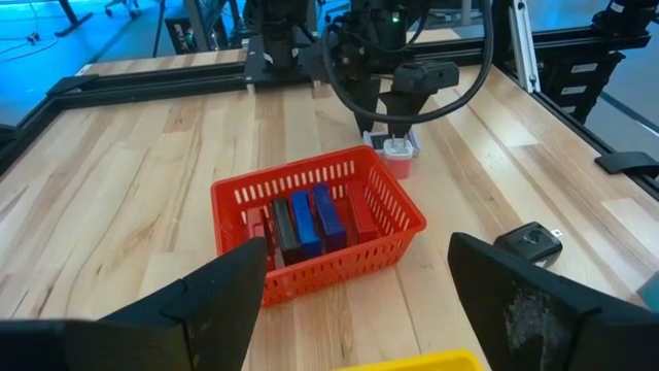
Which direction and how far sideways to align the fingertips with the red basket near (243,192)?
That's 9.1 cm to the left.
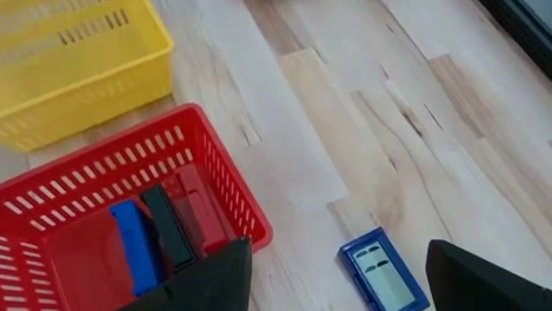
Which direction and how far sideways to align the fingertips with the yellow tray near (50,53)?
That's 23.4 cm to the left.
